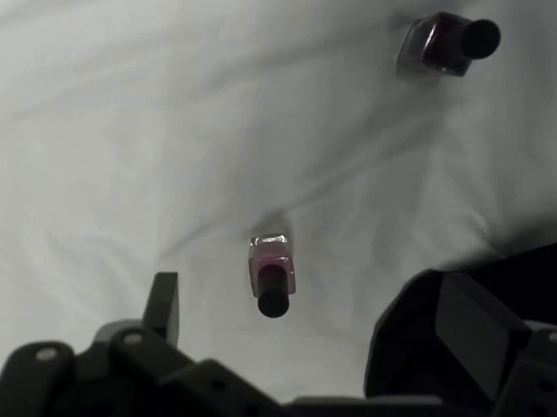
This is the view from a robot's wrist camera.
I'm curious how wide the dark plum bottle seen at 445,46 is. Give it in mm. 31 mm
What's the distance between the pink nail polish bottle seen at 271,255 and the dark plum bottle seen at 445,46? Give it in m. 0.15 m
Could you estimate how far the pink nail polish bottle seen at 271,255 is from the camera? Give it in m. 0.30 m
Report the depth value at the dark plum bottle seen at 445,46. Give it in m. 0.25 m
